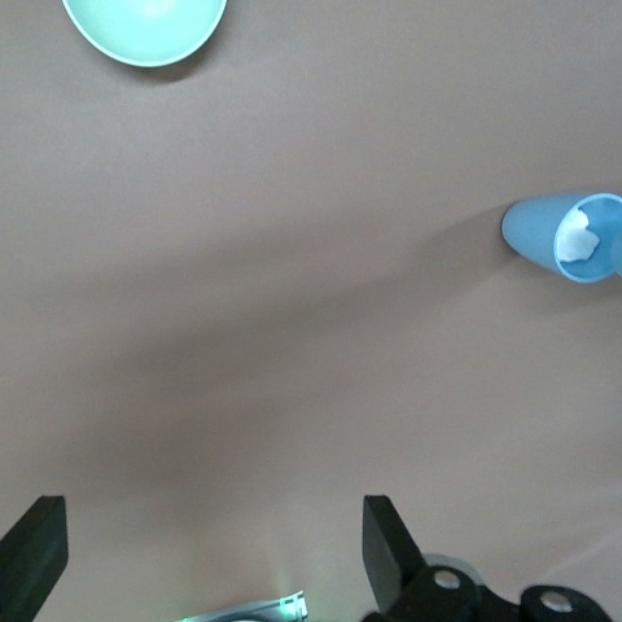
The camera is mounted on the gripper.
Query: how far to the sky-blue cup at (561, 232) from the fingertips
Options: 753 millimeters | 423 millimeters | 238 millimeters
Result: 423 millimeters
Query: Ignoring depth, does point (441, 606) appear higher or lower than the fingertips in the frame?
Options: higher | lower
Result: lower
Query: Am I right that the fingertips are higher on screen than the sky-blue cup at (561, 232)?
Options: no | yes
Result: no
